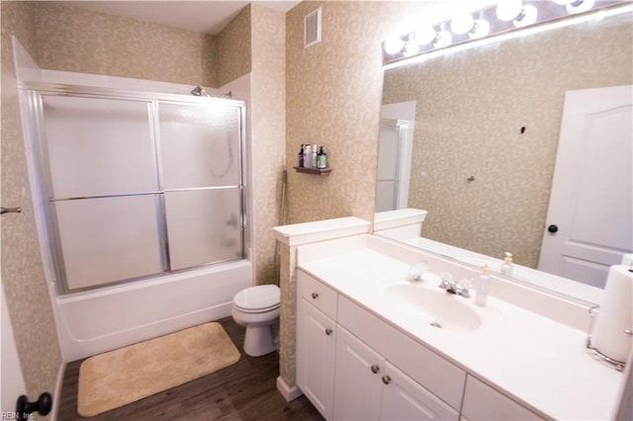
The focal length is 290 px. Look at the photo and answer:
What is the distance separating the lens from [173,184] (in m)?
2.35

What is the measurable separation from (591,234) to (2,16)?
2777 mm

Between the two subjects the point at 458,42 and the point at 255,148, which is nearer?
the point at 458,42

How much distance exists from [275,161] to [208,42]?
4.95 feet

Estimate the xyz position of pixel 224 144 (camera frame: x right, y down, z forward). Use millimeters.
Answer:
(-809, -576, 2537)

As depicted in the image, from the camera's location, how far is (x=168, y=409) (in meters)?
1.68

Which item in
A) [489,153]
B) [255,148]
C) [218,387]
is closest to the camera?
[489,153]

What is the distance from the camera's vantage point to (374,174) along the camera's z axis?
5.93 feet

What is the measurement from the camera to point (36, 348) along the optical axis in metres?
1.47

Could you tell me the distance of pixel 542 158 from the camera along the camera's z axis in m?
1.13

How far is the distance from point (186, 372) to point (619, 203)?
7.87 feet

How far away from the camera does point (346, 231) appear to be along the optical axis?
1.76 metres

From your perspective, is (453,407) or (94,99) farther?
(94,99)

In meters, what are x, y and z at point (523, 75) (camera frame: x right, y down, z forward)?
(0.83, -0.54, 1.17)

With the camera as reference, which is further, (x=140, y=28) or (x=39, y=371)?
(x=140, y=28)

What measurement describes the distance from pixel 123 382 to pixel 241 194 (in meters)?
1.58

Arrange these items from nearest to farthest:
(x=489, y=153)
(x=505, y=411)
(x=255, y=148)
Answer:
(x=505, y=411), (x=489, y=153), (x=255, y=148)

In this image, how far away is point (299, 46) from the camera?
231cm

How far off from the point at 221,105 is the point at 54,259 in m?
1.62

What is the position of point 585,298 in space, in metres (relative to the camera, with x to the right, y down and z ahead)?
(0.97, 0.32, 1.05)

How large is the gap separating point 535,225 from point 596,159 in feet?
1.02

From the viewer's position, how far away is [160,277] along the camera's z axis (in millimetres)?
2369

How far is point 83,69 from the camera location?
8.16ft
